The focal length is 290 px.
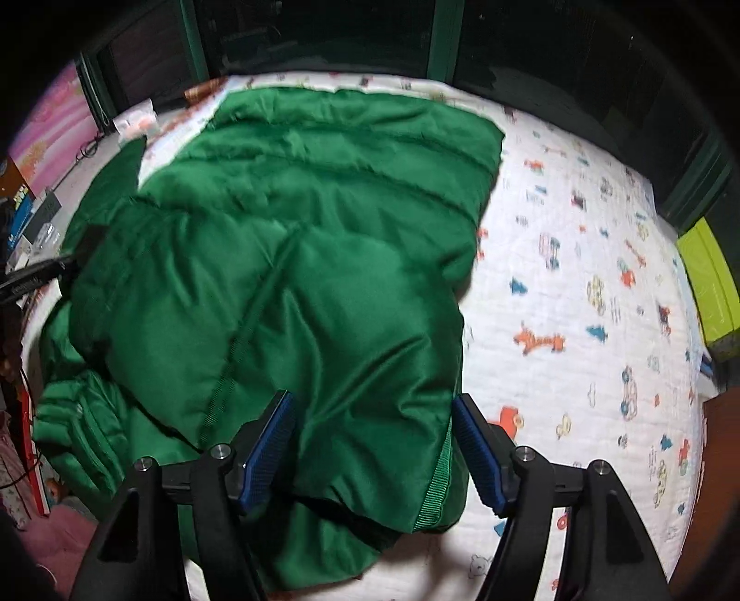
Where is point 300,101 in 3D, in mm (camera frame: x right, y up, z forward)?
(-97, 299, 305)

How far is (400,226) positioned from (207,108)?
0.615m

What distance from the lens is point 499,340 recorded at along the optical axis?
203 millimetres

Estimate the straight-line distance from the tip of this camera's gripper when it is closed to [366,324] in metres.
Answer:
0.034

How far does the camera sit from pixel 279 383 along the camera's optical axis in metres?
0.134

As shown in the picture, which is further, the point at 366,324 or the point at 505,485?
the point at 366,324

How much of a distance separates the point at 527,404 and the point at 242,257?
21.8 centimetres

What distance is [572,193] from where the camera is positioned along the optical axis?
11.78 inches

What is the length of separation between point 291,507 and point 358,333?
94 millimetres

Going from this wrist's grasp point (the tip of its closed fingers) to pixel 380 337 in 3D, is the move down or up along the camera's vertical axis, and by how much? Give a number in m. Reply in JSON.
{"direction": "up", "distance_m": 0.027}

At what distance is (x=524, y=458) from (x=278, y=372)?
0.115 m

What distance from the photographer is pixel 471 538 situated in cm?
13.6

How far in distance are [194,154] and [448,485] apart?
420mm

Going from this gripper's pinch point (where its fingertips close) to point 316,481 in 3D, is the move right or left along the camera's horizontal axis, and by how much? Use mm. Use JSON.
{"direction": "left", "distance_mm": 25}

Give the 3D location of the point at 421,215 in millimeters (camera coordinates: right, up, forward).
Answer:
(39, 79, 210)

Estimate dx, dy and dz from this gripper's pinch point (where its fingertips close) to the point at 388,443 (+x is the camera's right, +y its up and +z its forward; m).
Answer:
(0.006, -0.016, -0.019)

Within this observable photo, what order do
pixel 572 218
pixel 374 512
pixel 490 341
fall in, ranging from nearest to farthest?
pixel 374 512
pixel 490 341
pixel 572 218

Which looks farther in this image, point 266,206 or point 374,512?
point 266,206

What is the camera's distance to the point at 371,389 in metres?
0.126

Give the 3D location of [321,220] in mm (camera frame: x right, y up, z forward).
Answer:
(-36, 70, 200)

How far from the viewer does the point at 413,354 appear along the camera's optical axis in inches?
5.05

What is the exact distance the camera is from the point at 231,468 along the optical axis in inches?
2.59

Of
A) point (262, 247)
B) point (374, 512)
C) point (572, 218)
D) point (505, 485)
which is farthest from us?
point (572, 218)

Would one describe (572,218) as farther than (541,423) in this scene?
Yes

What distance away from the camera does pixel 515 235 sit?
254 mm

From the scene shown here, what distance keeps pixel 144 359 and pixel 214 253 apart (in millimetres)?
80

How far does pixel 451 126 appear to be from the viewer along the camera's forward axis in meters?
0.272
